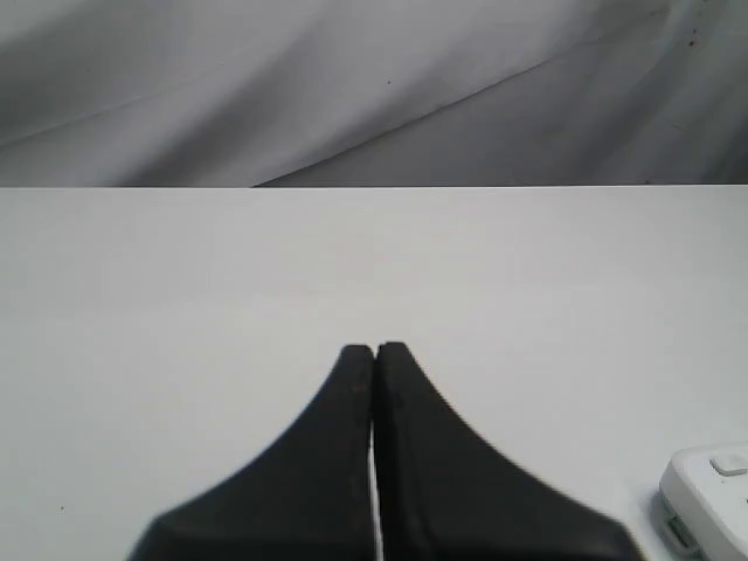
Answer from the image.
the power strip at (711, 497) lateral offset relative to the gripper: 7 inches right.
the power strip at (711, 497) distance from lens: 11 inches.
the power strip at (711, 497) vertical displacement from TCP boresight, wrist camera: 6 inches down.
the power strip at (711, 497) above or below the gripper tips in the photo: Below.
